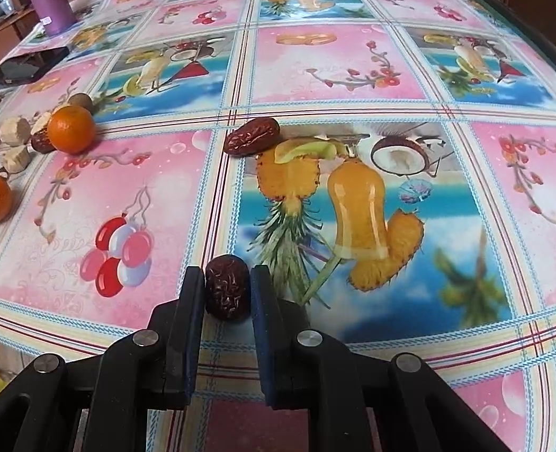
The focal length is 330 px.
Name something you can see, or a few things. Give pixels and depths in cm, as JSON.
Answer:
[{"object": "date", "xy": [225, 287], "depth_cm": 11.9}]

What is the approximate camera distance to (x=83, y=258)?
143mm

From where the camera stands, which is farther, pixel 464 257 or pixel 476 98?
pixel 476 98

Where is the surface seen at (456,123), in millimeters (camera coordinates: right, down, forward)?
(118, -61, 180)

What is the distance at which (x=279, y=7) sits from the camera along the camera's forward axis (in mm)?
309

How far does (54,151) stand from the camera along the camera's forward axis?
7.74 inches

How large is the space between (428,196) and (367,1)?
29.6 centimetres

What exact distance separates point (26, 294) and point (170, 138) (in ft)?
0.421

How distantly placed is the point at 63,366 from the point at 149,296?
70 mm

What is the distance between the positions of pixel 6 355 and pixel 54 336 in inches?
1.33

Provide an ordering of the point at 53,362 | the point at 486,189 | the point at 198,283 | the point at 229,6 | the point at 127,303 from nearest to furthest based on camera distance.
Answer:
the point at 53,362
the point at 198,283
the point at 127,303
the point at 486,189
the point at 229,6

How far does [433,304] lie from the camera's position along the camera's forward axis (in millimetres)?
120

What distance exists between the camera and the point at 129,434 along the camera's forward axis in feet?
0.156

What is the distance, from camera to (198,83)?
0.736ft

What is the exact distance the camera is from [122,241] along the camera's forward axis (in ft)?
0.485

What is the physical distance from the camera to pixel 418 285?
125mm

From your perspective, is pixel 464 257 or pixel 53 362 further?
pixel 464 257

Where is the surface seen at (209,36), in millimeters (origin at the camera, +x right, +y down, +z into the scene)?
(-61, -183, 272)
